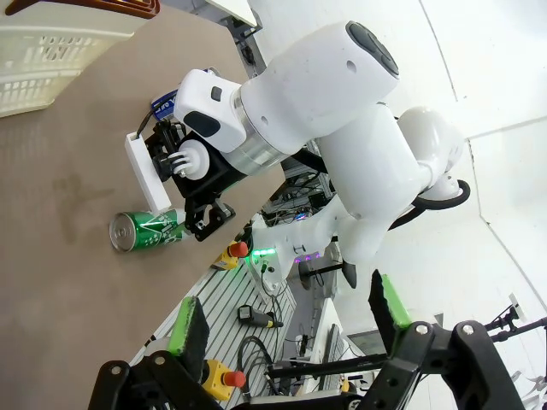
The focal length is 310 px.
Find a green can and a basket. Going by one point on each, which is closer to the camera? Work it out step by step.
Green can: at (133, 230), depth ≈ 36.3 cm
Basket: at (49, 40), depth ≈ 17.7 cm
Compare the depths: 17.7 < 36.3
Closer to the camera: basket
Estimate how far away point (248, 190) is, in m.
0.797
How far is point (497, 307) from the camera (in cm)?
251.2
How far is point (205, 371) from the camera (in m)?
0.614
